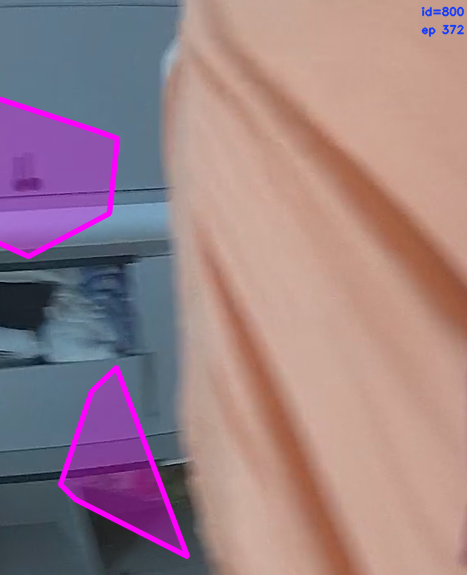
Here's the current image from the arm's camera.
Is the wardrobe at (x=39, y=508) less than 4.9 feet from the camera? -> nope
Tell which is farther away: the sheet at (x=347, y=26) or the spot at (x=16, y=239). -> the spot at (x=16, y=239)
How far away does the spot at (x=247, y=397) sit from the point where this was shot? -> 1.6 feet
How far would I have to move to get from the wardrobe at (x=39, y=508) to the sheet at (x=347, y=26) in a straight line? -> 11.2 feet
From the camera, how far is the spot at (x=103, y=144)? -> 8.2 feet
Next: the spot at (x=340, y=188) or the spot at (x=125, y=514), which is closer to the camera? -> the spot at (x=340, y=188)
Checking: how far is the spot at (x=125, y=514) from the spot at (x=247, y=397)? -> 10.4 feet
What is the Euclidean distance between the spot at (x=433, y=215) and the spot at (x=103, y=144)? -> 7.8 feet
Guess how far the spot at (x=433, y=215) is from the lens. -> 0.8 feet
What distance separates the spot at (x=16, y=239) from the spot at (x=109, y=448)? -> 3.0 feet
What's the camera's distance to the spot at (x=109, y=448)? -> 8.4 feet
